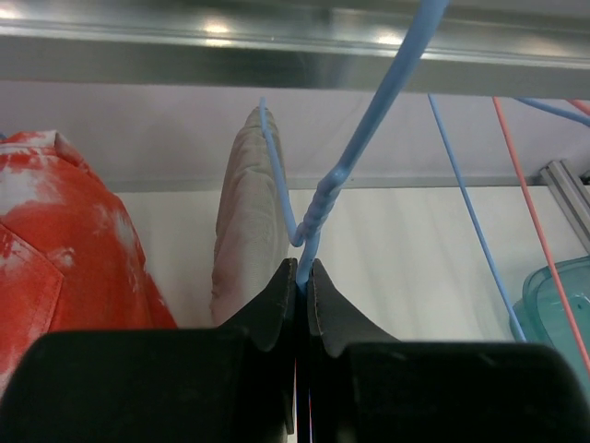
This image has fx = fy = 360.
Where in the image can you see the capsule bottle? This image doesn't seem to have a capsule bottle in it.
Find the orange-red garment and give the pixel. x=55, y=240
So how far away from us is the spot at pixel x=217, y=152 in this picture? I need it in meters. I'd say 0.558 m.
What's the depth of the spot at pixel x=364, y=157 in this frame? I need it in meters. The spot at pixel x=364, y=157 sits about 0.627 m away.
